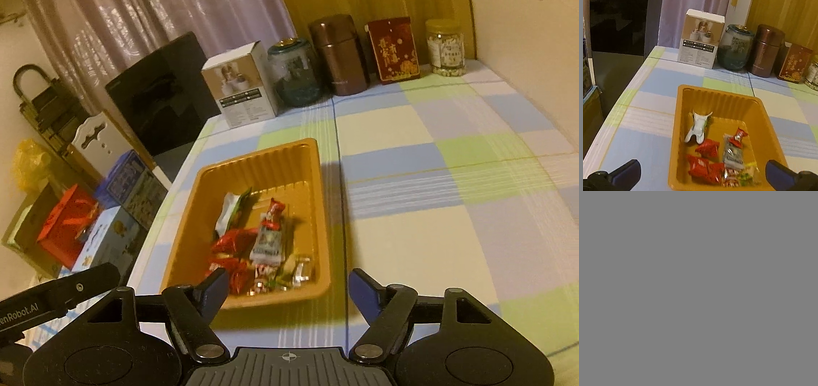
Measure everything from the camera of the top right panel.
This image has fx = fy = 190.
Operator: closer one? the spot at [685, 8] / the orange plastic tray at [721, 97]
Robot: the orange plastic tray at [721, 97]
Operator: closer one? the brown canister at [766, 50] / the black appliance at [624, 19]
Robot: the brown canister
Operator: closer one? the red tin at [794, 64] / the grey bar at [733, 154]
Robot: the grey bar
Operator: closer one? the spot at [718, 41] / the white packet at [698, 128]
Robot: the white packet at [698, 128]
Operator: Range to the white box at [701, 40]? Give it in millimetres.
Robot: 638 mm
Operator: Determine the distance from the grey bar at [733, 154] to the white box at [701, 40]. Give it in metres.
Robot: 0.415 m
